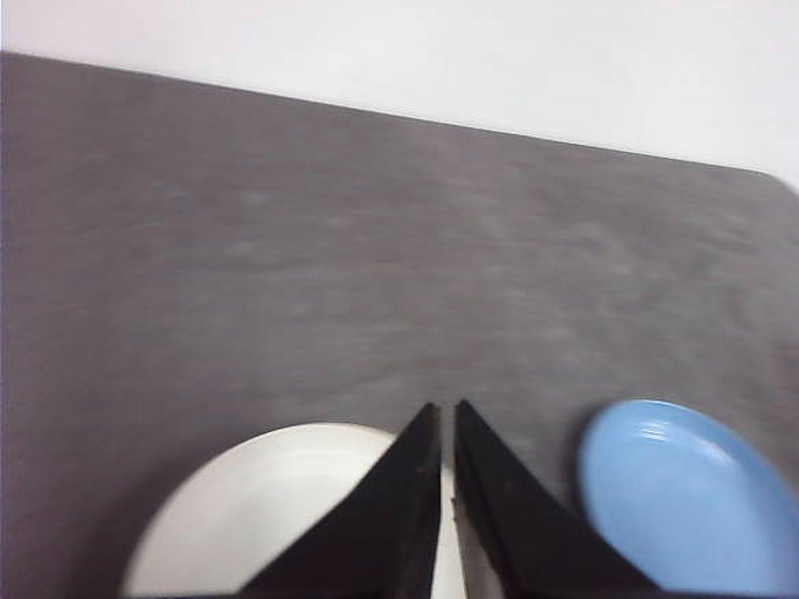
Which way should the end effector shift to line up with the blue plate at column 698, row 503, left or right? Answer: right
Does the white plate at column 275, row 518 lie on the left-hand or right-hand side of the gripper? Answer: left
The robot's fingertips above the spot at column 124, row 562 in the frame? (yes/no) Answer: yes
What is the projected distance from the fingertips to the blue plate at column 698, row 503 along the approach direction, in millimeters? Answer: 294 mm
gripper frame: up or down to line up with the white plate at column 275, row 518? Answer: down
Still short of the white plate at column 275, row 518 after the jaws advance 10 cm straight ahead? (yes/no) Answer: yes
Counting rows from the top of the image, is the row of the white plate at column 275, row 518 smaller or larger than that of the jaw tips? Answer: larger
